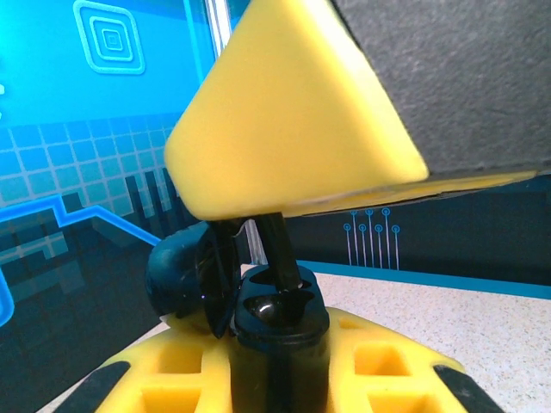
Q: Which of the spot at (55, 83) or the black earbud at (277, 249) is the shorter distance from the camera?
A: The black earbud at (277, 249), by the look of it.
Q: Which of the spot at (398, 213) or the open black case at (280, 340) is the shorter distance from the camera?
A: The open black case at (280, 340), by the look of it.
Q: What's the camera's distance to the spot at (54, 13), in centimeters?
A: Approximately 50.8 cm.
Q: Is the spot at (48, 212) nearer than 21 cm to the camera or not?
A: No
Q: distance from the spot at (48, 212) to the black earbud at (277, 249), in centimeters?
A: About 55.2 cm apart.
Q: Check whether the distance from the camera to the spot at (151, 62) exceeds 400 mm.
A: Yes
